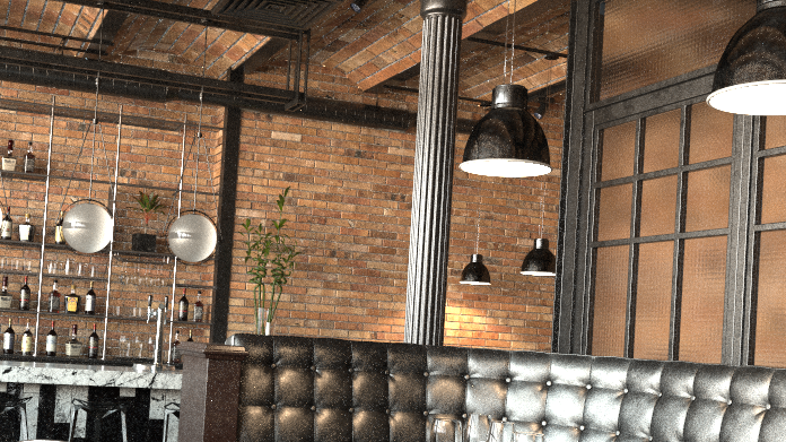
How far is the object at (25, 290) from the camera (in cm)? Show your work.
Edges: (26, 275), (24, 310)
Real size ≈ 29.5 cm
Size in pixels = √((26 − 24)² + (310 − 275)²) = 35 px
Focal length ≈ 1000 px
Depth = focal length × real size / size in pixels = 1000 × 29.5 / 35 = 842.9 cm
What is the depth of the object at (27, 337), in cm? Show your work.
Edges: (27, 324), (25, 355)
Real size ≈ 26.7 cm
Size in pixels = √((27 − 25)² + (355 − 324)²) = 31 px
Depth = focal length × real size / size in pixels = 1000 × 26.7 / 31 = 861.3 cm
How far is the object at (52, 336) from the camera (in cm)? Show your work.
Edges: (53, 320), (51, 357)
Real size ≈ 30.8 cm
Size in pixels = √((53 − 51)² + (357 − 320)²) = 37 px
Depth = focal length × real size / size in pixels = 1000 × 30.8 / 37 = 832.4 cm
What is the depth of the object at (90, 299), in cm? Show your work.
Edges: (91, 284), (90, 315)
Real size ≈ 26.7 cm
Size in pixels = √((91 − 90)² + (315 − 284)²) = 31 px
Depth = focal length × real size / size in pixels = 1000 × 26.7 / 31 = 861.3 cm
